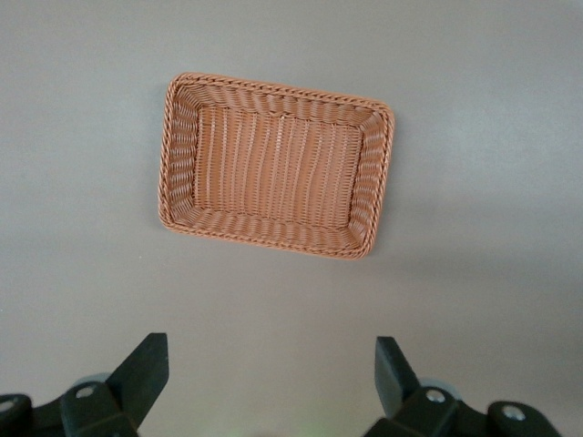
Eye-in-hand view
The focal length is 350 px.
Input: I need the actual distance from the spot at <516, 359> to the spot at <427, 302>, not the on-screen one.
Options: 123.4 cm | 67.2 cm | 19.9 cm | 36.6 cm
Output: 19.9 cm
Input: camera to the spot at <91, 421> distance pls
Options: 19.0 cm | 9.2 cm
Output: 9.2 cm
Input: How far is the spot at <427, 76> from where the picture was taken?
Options: 33.4 cm | 56.1 cm
Output: 56.1 cm
Input: Find the distance between the spot at <427, 76> and the spot at <91, 421>.
Options: 61.1 cm | 132.0 cm | 28.3 cm
Output: 61.1 cm
Input: The spot at <44, 313> is how far from the camera?
Options: 65.5 cm | 111.4 cm | 38.5 cm
Output: 65.5 cm
Input: What is the distance between the camera and the spot at <516, 359>?
Options: 64.0 cm | 29.7 cm
Output: 64.0 cm
